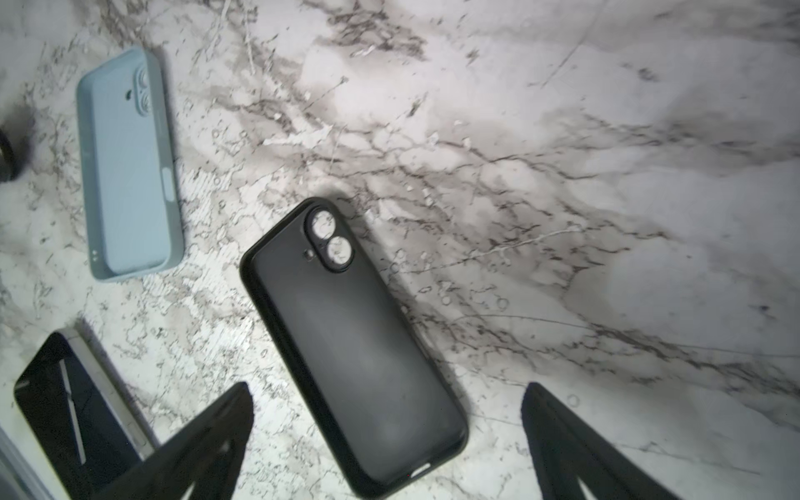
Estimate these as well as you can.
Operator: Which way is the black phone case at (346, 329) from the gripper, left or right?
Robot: Hmm, left.
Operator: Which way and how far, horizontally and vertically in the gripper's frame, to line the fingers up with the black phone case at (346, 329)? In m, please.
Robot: Shift 0.02 meters to the left and 0.03 meters down.
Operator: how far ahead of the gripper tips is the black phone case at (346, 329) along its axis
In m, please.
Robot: 0.06 meters.
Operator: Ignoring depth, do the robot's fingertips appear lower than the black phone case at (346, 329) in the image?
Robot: Yes.
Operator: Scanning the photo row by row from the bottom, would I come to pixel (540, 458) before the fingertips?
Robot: Yes.
